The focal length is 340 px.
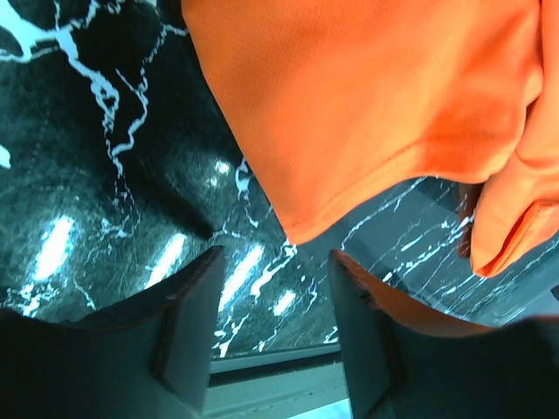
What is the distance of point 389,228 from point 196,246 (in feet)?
0.417

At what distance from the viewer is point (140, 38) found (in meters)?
0.088

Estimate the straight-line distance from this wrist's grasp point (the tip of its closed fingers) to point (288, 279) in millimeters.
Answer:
59

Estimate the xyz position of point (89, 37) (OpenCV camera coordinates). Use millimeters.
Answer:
(-47, -43, 83)

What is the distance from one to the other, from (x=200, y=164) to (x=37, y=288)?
77 mm

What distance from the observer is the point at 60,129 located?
3.69 inches

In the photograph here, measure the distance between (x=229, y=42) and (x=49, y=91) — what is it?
4.8cm

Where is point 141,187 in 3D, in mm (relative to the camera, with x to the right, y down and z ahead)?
(-48, -9, 118)

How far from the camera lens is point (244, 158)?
0.129 metres

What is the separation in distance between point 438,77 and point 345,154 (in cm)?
4.9

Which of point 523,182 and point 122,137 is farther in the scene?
point 523,182

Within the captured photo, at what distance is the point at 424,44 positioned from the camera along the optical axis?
123 mm

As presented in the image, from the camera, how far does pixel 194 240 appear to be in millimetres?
146

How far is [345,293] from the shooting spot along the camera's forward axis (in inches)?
4.42

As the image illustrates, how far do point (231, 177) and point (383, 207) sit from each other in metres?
0.102

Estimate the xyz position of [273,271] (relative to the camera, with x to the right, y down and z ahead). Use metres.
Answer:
(-0.004, 0.033, 0.191)

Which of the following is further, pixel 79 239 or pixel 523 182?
pixel 523 182

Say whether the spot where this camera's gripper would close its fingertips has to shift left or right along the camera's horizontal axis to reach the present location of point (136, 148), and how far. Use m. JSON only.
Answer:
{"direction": "left", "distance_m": 0.044}

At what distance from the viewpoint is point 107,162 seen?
0.349 feet

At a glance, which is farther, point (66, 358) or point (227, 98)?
point (227, 98)

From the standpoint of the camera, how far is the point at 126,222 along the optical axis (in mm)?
124

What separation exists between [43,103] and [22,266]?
6.2 centimetres

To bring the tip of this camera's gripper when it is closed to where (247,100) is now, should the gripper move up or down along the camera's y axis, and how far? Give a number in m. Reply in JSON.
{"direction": "up", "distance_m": 0.055}

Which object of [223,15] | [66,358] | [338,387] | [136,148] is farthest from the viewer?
[338,387]

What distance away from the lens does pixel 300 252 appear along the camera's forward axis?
0.190 metres

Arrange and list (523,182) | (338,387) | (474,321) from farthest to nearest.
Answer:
(474,321), (338,387), (523,182)

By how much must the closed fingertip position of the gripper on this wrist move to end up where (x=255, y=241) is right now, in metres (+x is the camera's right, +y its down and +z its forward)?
(-0.010, -0.005, 0.016)
